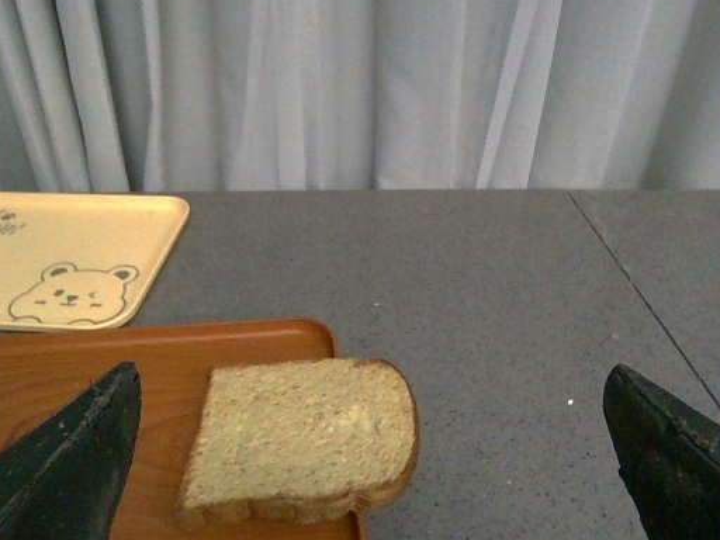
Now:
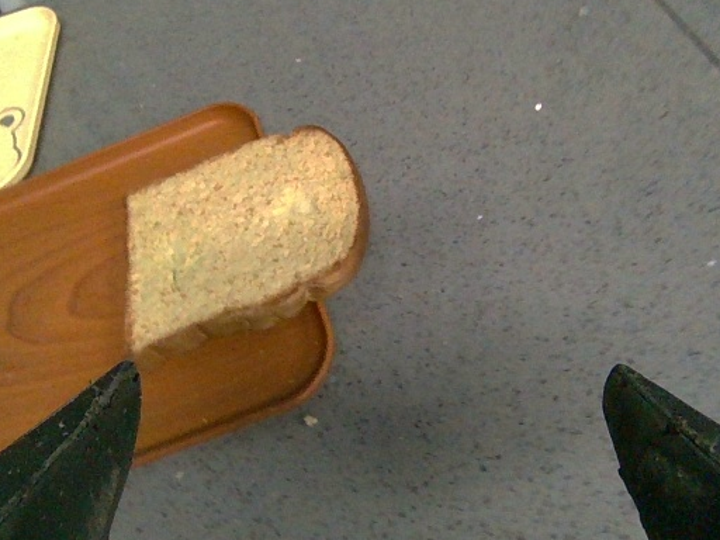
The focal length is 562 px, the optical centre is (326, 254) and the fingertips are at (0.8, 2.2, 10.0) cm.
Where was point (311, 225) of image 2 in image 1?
[370, 443]
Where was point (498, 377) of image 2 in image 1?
out of view
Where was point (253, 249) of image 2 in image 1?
[315, 448]
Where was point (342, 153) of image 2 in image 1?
[407, 391]
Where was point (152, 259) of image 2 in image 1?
[222, 430]
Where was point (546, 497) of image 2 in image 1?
out of view
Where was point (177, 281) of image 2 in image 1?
[240, 456]
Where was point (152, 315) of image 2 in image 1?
[210, 479]
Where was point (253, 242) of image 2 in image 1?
[317, 442]
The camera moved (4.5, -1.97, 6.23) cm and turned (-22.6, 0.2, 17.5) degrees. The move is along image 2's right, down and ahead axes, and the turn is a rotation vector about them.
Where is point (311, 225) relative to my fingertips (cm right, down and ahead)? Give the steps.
Same point in image 1: (370, 443)
Lens distortion: small
Without the rotation = (370, 443) rotated by (22.6, -0.2, -17.5) degrees = (385, 197)
Parallax in x = 385 - 311 = 74 px
Pixels from centre = 385 - 326 = 59 px
Depth = (focal length × move right - pixels from centre × move ahead) / parallax = (562 × 4.5 - 59 × 6.23) / 74 = (2529 - 367.57) / 74 = 2161.43 / 74 = 29.2 cm
Right of the camera = (x - centre x) × depth / focal length = (311 - 326) × 29.2 / 562 = -0.8 cm
Down from the camera = (y - centre y) × depth / focal length = (225 - 254) × 29.2 / 562 = -1.5 cm
From the fingertips = (right, down, depth) - fingertips = (-0.8, -1.5, 29.2) - (0.8, 2.2, 10.0) = (-1.6, -3.7, 19.2) cm
Is that point where the fingertips would close? no
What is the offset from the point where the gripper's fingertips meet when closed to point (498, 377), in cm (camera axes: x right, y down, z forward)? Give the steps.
Same point in image 1: out of view, so can't triangulate
Depth ≈ 26.1 cm
Right of the camera = (x - centre x) × depth / focal length = (498 - 326) × 26.1 / 562 = 8.0 cm
Down from the camera = (y - centre y) × depth / focal length = (377 - 254) × 26.1 / 562 = 5.7 cm
From the fingertips = (right, down, depth) - fingertips = (8.0, 5.7, 26.1) - (0.8, 2.2, 10.0) = (7.2, 3.5, 16.1) cm
Is that point where the fingertips would close? no
